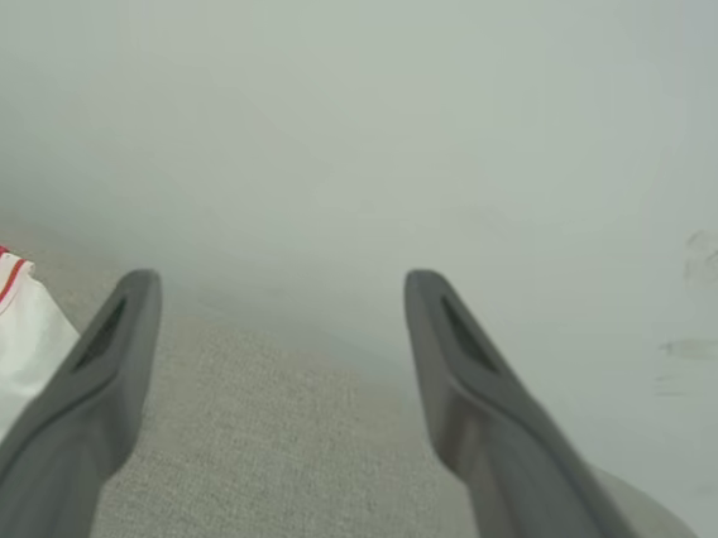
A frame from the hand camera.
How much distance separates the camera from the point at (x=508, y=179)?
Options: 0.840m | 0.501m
0.501m
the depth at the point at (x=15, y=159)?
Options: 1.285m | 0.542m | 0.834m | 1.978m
0.542m
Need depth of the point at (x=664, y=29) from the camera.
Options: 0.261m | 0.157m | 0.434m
0.434m
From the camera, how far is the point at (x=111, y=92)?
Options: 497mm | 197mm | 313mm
497mm
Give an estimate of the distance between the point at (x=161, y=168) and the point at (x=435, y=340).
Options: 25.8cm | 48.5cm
48.5cm
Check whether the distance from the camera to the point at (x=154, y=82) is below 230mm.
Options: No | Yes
No
